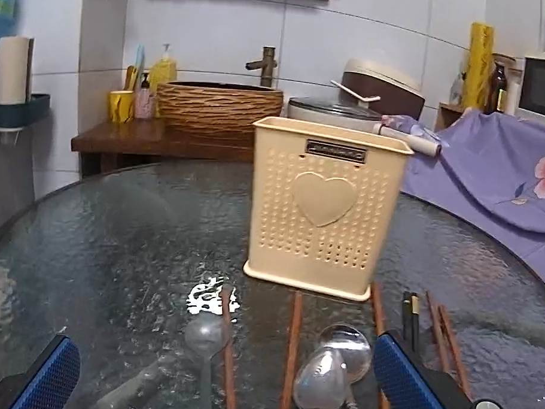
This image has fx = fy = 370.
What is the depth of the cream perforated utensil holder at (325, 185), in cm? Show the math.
True size ≈ 13.0 cm
Opposite edges: (253, 194), (389, 222)
Size in the image = sqrt((389 - 253)^2 + (222 - 194)^2) = 139 px
Distance from the camera = focal length * true size / size in the image = 370 * 13.0 / 139 = 34.6 cm
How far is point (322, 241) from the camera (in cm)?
34.0
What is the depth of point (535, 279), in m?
0.411
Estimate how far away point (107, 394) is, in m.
0.225
